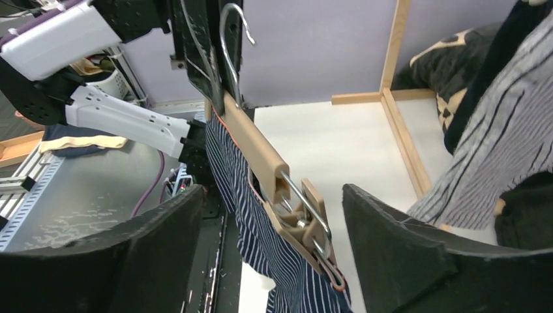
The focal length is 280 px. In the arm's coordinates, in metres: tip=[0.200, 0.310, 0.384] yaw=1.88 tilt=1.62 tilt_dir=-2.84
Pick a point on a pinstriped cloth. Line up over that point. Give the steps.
Pinstriped cloth: at (503, 143)
Going straight down, the gripper lands at: (274, 202)
Gap right in the picture: about 0.126 m
Gap up in the picture: about 0.020 m
Picture right, in the arm's axes = (cos(yaw), sin(yaw)) = (cos(1.88), sin(1.88)) = (-0.304, 0.953)
Picture up, in the arm's axes = (-sin(yaw), cos(yaw)) = (-0.953, -0.304)
Move = gap right * picture right + gap up * picture up = 0.126 * (-0.304, 0.953) + 0.020 * (-0.953, -0.304) = (-0.057, 0.114) m
Goal = tip + move = (0.200, 0.310) + (-0.057, 0.114) = (0.143, 0.424) m
Length of the move = sqrt((-0.057)^2 + 0.114^2) = 0.127 m
Already lined up (within 0.02 m)? 0.127 >= 0.02, so no
